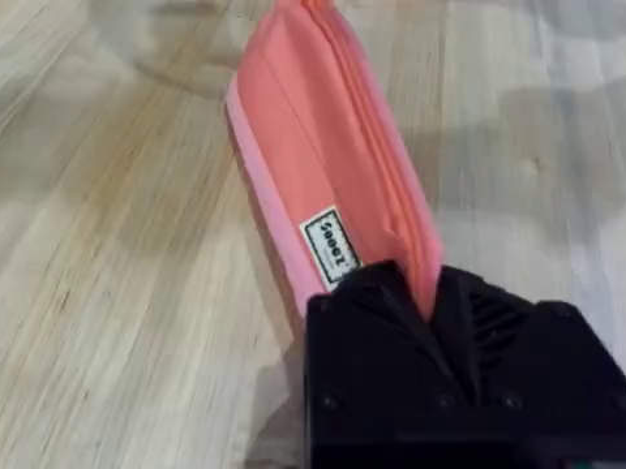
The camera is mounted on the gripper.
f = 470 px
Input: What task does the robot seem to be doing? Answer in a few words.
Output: Gripping a fabric pouch
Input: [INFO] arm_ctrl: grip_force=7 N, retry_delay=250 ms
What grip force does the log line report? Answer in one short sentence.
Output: The log reports a grip force of 7 N.
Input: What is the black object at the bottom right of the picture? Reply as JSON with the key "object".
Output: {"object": "gripper"}
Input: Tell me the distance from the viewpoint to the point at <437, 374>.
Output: About 13.3 cm from the camera.
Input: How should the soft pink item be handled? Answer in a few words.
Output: Grip gently but securely
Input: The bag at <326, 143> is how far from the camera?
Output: Depth: 21.1 cm.
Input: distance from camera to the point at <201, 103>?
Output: About 32.4 cm from the camera.
